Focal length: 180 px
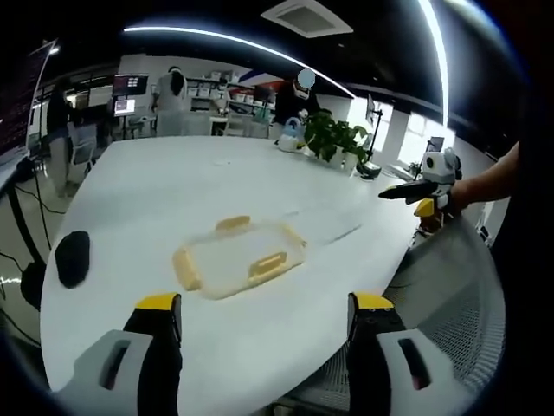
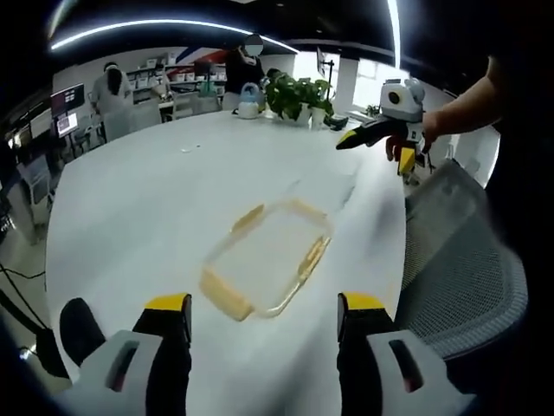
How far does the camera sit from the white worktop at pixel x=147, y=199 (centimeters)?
28.7 cm

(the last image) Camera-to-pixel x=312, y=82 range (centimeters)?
74.1 cm

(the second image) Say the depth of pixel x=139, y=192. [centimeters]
30.3 cm

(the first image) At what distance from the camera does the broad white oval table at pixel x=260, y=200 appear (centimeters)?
42.3 cm

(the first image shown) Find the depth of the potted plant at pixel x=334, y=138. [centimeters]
81.8 cm

